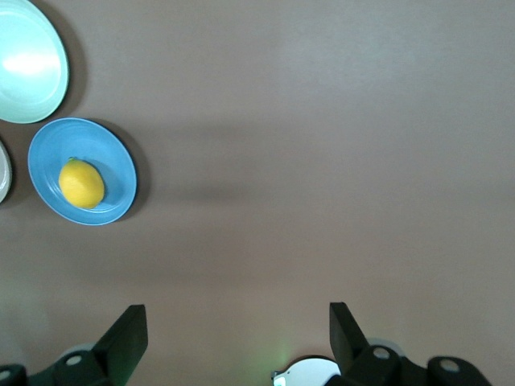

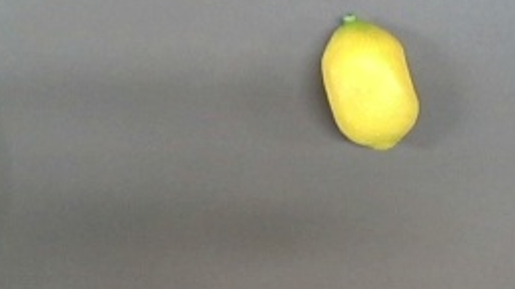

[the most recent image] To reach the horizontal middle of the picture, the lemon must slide left.
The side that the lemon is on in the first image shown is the left.
